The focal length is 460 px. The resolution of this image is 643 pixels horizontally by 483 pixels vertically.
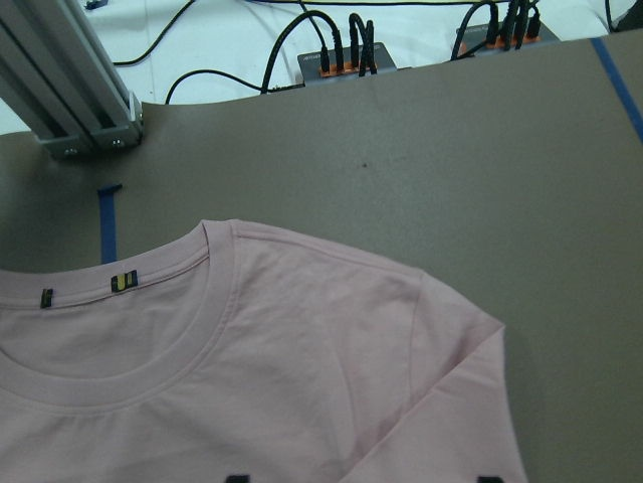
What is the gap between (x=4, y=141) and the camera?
0.349 meters

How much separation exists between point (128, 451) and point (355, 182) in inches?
8.86

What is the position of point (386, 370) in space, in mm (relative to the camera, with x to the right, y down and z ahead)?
(39, 80, 286)

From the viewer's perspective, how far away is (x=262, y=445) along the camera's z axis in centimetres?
27.4

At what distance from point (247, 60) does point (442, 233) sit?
0.999 feet

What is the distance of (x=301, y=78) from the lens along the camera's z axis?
47.4 centimetres

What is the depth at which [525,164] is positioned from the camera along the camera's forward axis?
34.3 cm

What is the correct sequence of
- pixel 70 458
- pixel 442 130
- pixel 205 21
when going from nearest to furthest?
1. pixel 70 458
2. pixel 442 130
3. pixel 205 21

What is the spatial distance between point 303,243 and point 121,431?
160mm

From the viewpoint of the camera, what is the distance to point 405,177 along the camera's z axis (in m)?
0.338

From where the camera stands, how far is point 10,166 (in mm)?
341

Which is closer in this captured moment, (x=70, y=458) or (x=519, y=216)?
(x=70, y=458)

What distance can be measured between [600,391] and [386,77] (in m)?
0.267

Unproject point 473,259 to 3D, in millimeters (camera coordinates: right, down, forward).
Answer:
(102, 13, 316)

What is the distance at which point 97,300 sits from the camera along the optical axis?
30.5cm

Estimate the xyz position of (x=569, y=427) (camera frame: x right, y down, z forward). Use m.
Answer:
(0.147, 0.112, 0.277)

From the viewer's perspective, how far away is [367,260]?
1.024 feet

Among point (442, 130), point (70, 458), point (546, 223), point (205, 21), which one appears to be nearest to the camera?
point (70, 458)

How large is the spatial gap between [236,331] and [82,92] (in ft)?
0.587

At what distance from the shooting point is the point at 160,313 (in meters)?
0.302

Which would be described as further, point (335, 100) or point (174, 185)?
point (335, 100)

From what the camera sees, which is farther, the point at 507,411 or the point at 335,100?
the point at 335,100

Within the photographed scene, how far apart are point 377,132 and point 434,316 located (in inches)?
5.69
